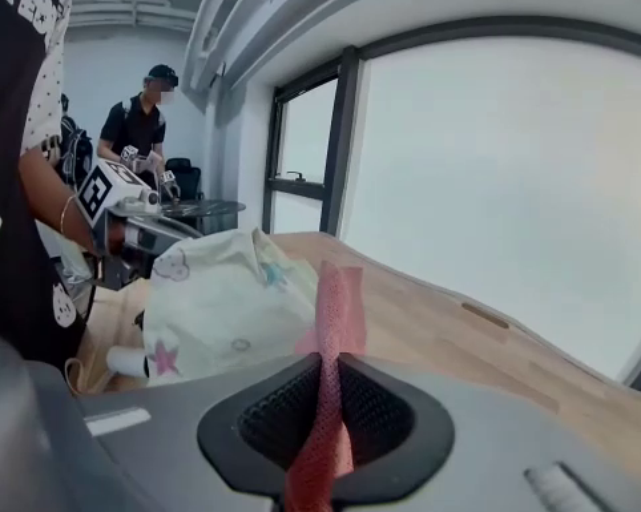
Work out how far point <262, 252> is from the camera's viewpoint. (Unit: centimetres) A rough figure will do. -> About 20 centimetres
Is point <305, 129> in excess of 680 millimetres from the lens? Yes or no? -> Yes
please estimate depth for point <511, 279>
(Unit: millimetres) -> About 577 millimetres
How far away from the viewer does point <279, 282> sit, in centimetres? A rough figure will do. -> About 18 centimetres
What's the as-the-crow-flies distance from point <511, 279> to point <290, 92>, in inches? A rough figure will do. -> About 74 inches
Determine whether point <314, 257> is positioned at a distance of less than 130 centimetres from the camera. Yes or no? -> Yes
